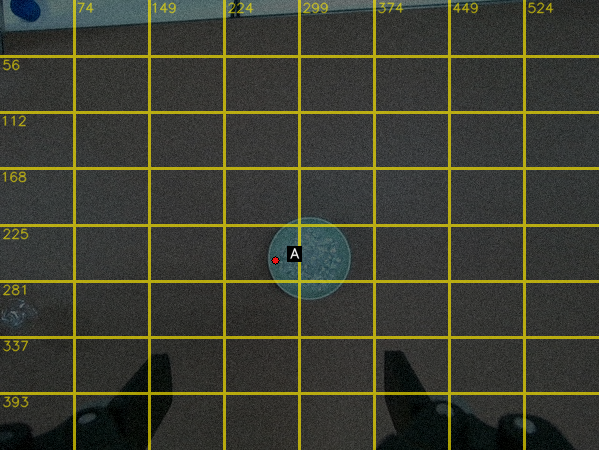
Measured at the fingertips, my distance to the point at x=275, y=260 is 0.45 metres.
